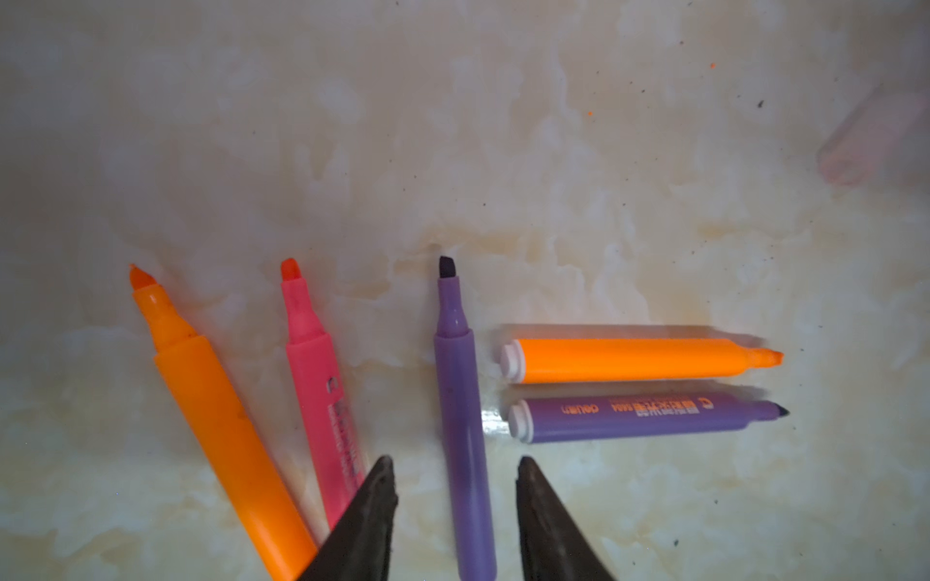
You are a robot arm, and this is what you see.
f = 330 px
Q: Tell me whether the pink pen located at (311,356) sits left of the fingers.
A: Yes
Q: Is the arm lined up on the purple pen located at (457,368), give or take 2.9 cm?
A: Yes
Q: What forward advance puts the fingertips level with the pink pen located at (311,356), in cm?
A: 2.8 cm
Q: In this picture, the orange pen located at (185,359) is left of the gripper or right?
A: Left
